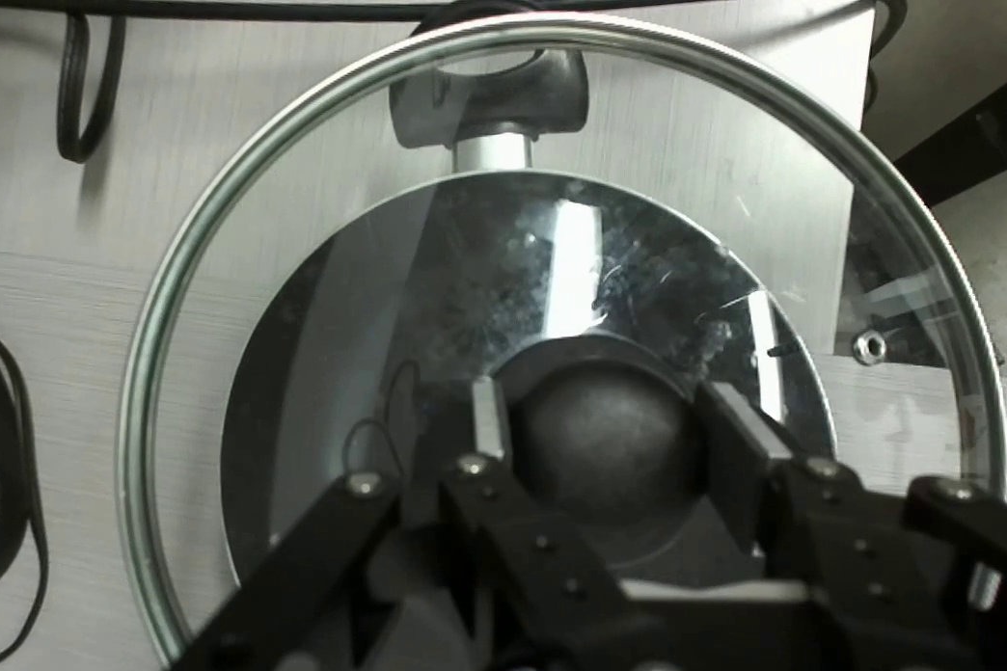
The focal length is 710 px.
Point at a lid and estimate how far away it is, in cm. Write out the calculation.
Pixel: (486, 228)
Endpoints: (127, 368), (950, 251)
Span in the image = √((950 − 127)² + (368 − 251)²) = 831 px
True span ≈ 24.9 cm
Distance from the camera = focal length × true span ÷ span in the image = 710 × 24.9 ÷ 831 = 21.3 cm
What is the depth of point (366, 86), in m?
0.22
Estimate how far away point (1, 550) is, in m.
0.43
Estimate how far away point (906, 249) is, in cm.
22.2
